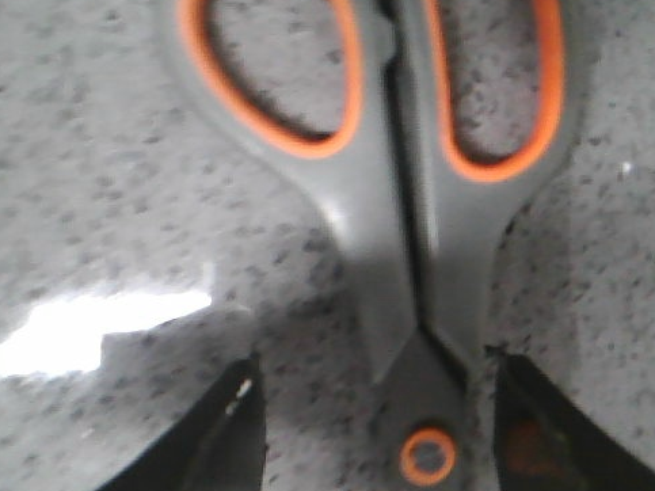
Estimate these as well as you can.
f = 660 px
Could you work out the full three-part move from my fingertips to the scissors seen at column 418, row 213 (m)? Roughly is fine.
right by 0.01 meters, up by 0.03 meters, forward by 0.02 meters
